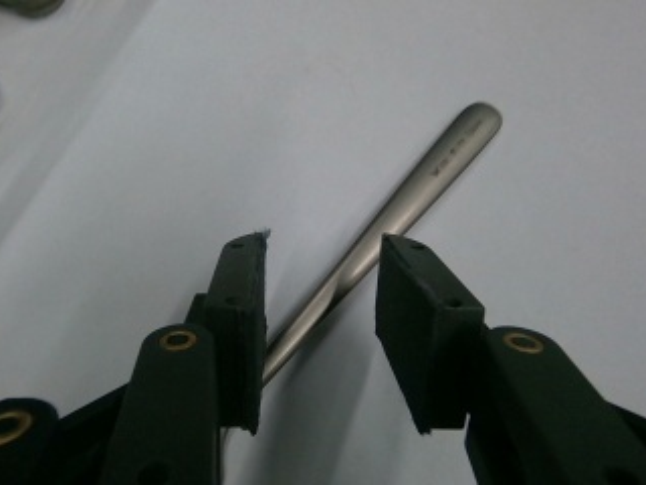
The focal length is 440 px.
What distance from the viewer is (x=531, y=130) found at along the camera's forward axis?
15.4 cm

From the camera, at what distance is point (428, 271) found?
84mm

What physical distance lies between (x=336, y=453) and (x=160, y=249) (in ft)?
0.233

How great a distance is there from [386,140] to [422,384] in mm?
89

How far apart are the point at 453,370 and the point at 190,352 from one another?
43mm

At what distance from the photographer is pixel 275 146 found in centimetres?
14.0

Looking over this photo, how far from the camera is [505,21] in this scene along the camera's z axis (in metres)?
0.175

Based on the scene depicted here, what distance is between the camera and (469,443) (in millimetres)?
74

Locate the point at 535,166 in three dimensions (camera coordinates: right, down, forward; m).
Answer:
(0.068, -0.024, 0.148)

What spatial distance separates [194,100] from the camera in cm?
14.4

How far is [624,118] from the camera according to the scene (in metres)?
0.160

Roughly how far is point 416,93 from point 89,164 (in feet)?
0.364

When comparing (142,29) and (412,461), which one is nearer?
(412,461)

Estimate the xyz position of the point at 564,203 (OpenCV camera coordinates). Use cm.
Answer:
(7.5, -1.2, 14.3)

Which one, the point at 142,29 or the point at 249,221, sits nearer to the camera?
the point at 249,221

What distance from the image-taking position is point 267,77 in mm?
151

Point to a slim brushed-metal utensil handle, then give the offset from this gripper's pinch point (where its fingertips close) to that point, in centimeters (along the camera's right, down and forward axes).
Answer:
[422,182], offset (3.1, -2.6, 2.4)

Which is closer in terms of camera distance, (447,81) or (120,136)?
(120,136)
